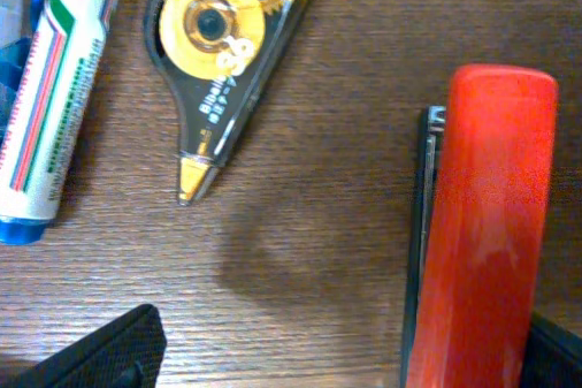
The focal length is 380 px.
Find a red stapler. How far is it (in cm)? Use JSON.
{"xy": [485, 223], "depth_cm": 7.2}
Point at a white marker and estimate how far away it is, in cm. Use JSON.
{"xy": [45, 98], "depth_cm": 10.2}
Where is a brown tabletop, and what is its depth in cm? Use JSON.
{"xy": [299, 248], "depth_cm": 11.7}
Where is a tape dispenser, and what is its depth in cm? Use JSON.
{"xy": [224, 58], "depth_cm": 10.4}
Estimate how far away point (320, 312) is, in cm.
11.7
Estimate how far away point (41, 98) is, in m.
0.10
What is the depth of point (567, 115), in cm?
11.5
